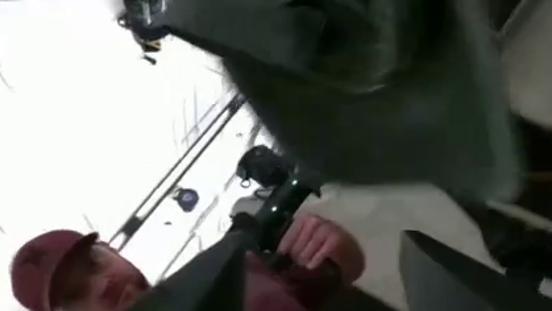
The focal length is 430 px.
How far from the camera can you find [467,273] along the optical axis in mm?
77

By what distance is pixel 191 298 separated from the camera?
6.8cm

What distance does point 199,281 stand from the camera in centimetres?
7.6

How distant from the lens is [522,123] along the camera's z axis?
567 millimetres

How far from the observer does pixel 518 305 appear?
64 millimetres

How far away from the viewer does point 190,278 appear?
78 millimetres

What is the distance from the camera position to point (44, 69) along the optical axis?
2445mm

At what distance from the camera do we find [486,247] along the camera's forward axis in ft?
2.490
